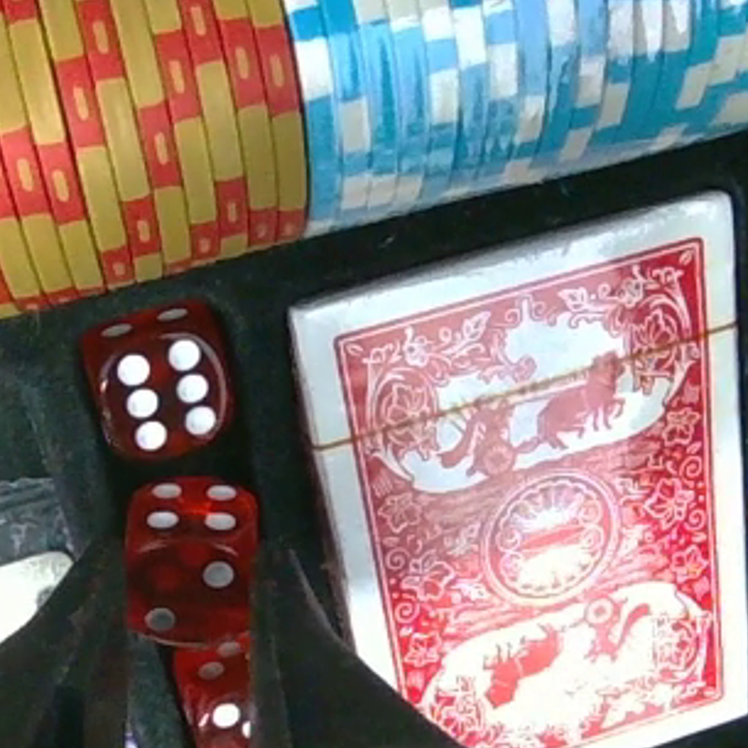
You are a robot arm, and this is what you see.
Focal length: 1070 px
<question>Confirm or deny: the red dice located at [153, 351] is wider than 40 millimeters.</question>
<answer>no</answer>
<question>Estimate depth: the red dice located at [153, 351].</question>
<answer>13.8 centimeters</answer>
